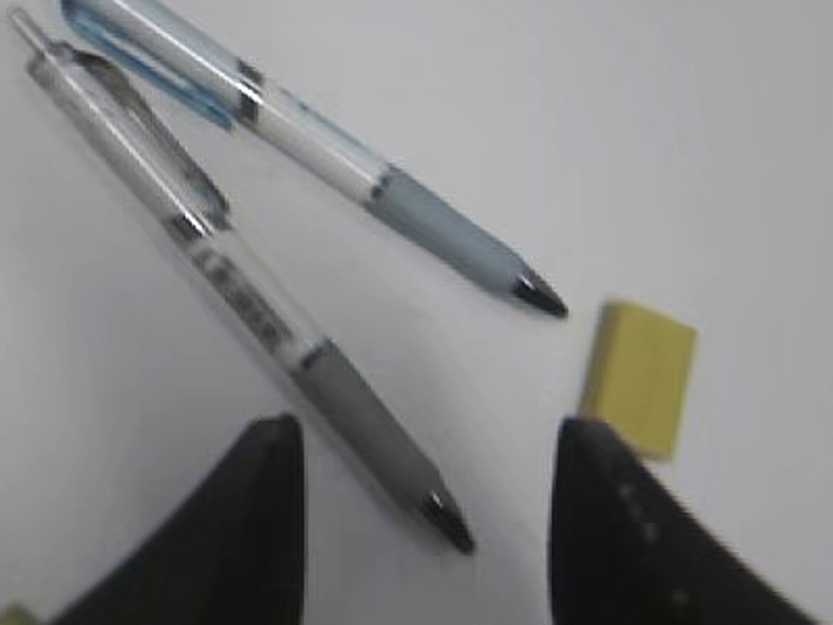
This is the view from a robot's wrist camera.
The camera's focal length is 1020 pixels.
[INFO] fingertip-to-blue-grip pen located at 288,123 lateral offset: Left: 3.0 centimeters
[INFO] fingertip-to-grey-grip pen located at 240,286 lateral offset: Left: 3.9 centimeters
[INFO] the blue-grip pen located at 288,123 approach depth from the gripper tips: 12.2 centimeters
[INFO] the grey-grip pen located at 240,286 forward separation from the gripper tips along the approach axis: 10.1 centimeters
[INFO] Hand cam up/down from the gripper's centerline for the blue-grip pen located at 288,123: Up
